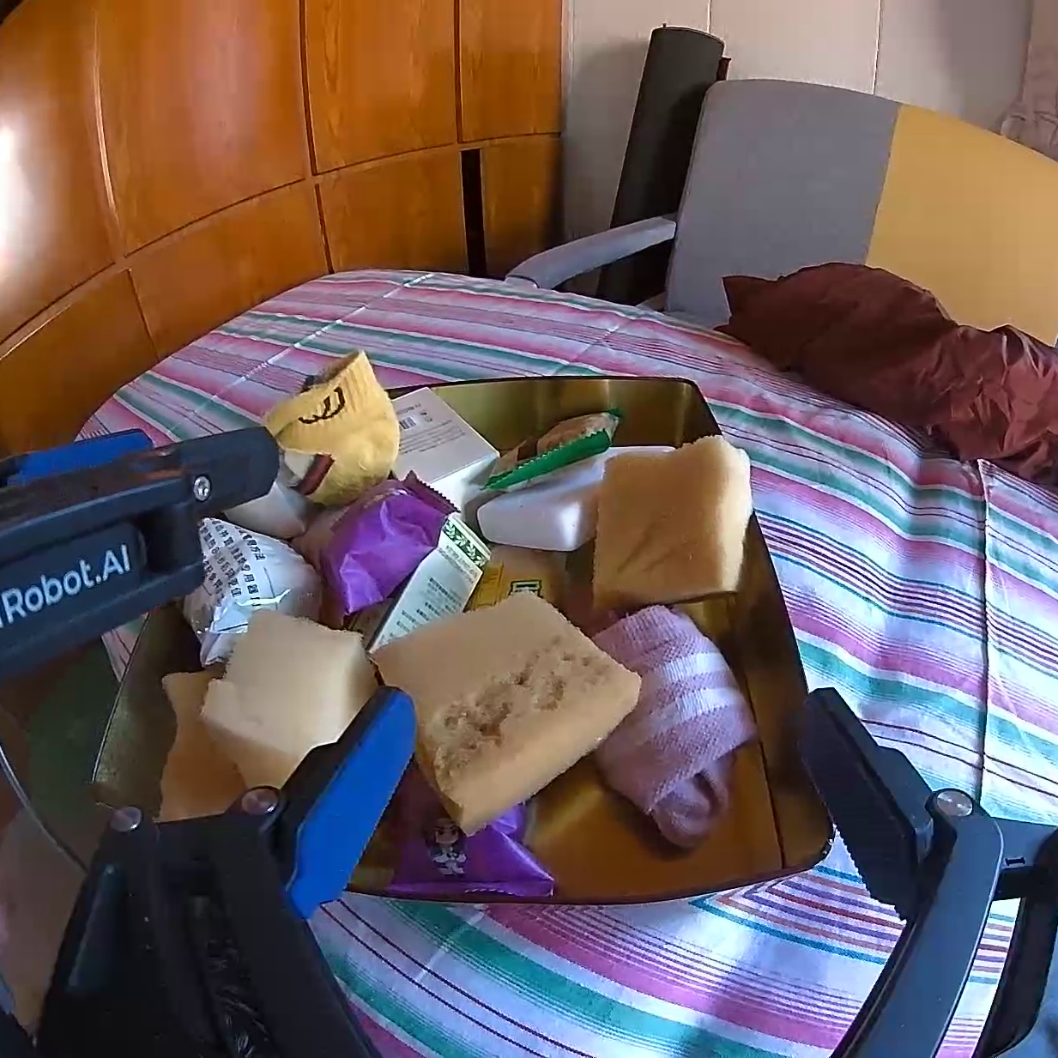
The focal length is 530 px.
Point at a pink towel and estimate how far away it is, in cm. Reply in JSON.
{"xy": [677, 705], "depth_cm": 16.7}
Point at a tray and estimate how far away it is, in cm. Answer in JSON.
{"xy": [781, 632], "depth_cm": 18.6}
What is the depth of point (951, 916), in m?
0.045
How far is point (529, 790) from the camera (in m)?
0.145
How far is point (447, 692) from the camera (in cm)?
14.9
